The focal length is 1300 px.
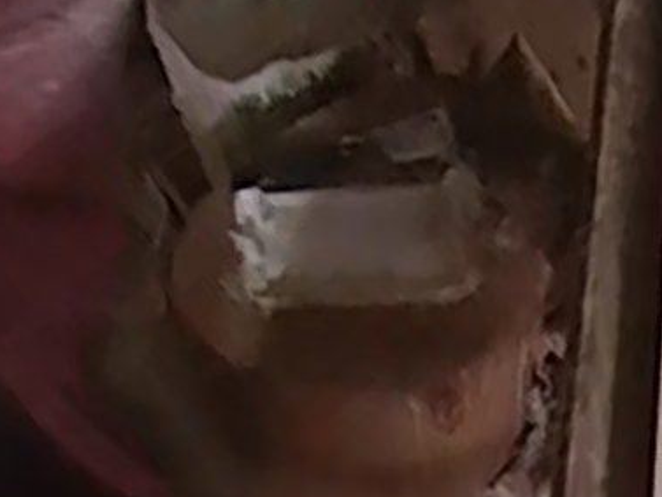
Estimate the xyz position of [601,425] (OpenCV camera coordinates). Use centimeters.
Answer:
(10.3, 6.7, 50.3)

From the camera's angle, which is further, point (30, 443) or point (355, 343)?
point (355, 343)

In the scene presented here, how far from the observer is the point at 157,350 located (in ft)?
4.849

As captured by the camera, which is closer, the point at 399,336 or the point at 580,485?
the point at 580,485

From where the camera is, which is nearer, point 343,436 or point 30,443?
point 30,443

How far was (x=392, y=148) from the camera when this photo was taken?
111.9 cm

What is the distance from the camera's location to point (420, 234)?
1.090 meters

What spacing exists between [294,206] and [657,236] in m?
0.620

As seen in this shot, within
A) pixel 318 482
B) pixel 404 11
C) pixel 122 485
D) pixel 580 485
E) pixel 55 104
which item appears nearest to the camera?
pixel 580 485

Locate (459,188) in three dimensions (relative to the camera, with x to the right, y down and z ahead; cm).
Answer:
(10.3, -4.8, 105.4)

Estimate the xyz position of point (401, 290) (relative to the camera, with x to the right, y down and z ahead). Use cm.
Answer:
(5.9, 3.5, 109.8)

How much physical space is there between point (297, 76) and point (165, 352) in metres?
0.412

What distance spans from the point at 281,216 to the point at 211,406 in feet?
0.559

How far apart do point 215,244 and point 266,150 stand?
178 millimetres

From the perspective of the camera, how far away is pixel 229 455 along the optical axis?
1128 millimetres

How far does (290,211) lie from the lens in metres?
1.115

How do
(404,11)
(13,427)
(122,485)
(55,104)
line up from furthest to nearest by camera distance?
(404,11), (122,485), (13,427), (55,104)

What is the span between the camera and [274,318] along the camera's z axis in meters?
1.026

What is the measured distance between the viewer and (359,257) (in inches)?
42.64

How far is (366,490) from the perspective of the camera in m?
1.169

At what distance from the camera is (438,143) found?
109.0 cm

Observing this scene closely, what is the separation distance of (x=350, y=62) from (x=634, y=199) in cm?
69.0

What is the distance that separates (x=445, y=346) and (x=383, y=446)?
0.395 ft
